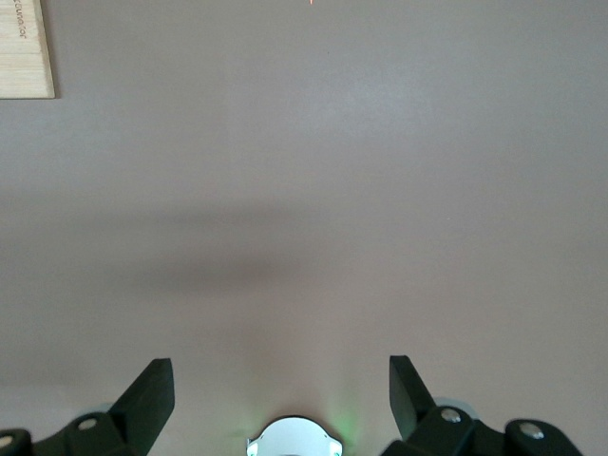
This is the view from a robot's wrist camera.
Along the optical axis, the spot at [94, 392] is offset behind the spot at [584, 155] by 122 mm.
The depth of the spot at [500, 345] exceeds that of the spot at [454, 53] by 112 mm.
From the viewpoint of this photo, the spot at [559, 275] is 643 mm away.
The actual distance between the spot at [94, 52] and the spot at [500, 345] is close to 859 mm.
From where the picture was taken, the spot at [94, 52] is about 576 mm away.
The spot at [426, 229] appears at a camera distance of 630 mm.
